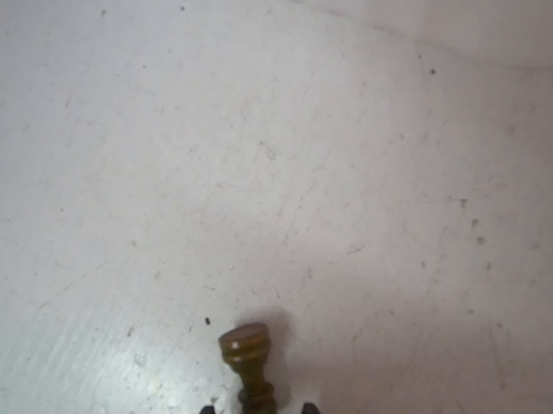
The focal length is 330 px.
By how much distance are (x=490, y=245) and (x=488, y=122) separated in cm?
3.6

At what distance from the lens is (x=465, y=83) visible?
4.34 inches

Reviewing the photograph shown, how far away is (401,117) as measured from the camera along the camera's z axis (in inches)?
4.38

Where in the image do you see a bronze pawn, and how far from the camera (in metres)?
(252, 375), 0.096 metres

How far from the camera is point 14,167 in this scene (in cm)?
13.5

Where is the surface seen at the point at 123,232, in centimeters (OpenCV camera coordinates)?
(-5.8, 0.9, 12.1)

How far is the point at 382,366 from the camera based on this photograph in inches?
3.92

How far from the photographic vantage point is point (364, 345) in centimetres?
10.1

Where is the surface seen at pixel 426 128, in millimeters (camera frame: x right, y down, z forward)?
(48, -23, 109)

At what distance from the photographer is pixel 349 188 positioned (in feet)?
0.360

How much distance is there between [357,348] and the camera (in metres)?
0.102

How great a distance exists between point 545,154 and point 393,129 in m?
0.044

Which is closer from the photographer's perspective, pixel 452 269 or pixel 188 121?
pixel 452 269

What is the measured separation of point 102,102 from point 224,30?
2.19 inches

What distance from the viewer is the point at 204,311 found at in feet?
0.365

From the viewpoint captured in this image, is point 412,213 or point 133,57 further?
point 133,57

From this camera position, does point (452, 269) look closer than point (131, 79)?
Yes

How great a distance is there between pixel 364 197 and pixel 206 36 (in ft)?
0.270
